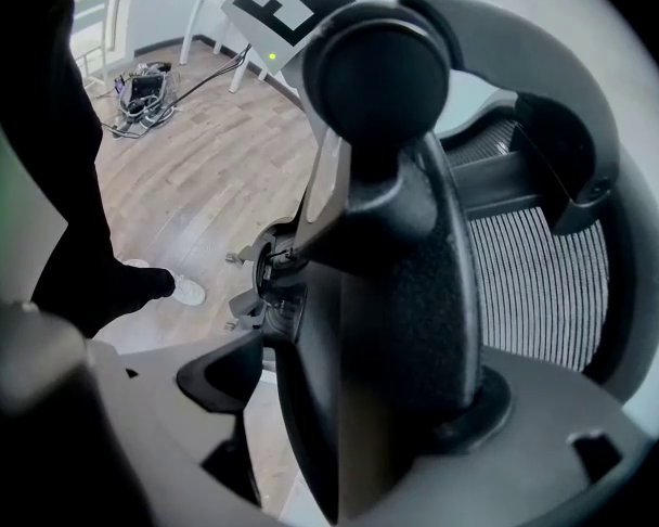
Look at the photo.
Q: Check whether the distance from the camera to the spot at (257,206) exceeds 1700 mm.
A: no
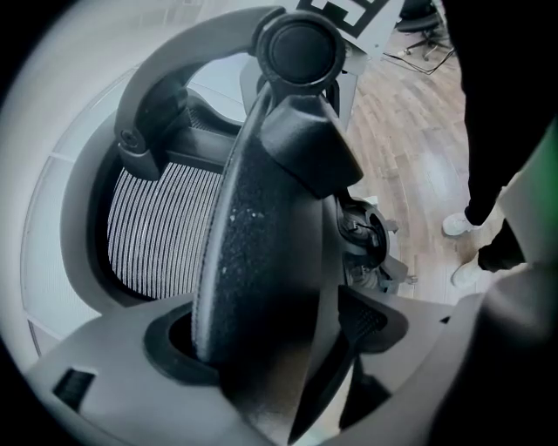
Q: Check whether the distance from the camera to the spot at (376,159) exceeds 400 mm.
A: yes
